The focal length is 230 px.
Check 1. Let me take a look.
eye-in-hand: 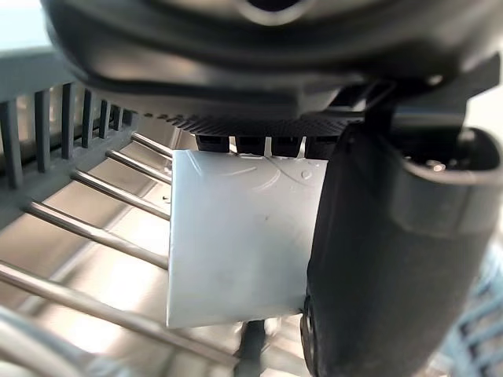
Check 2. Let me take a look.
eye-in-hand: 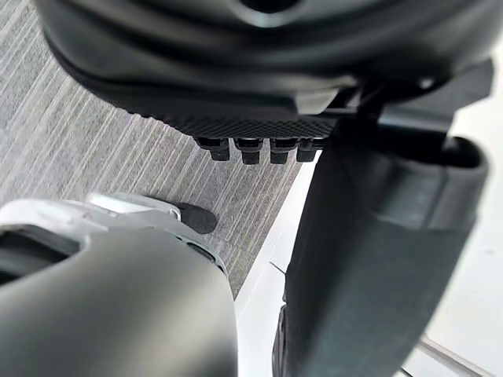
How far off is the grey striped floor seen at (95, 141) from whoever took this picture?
0.566 meters
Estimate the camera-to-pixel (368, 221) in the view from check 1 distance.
0.050 meters
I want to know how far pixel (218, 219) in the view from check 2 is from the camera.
0.636 meters
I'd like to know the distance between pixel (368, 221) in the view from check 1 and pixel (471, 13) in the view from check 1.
0.038 meters
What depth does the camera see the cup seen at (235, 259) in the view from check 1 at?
0.087 meters
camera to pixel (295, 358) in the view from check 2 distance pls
0.071 meters
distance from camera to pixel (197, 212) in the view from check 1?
0.086 meters
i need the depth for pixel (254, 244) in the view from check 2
0.661 meters
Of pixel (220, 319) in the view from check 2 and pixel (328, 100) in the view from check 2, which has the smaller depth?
Pixel (328, 100) in the view from check 2
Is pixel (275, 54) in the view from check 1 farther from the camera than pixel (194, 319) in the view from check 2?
No
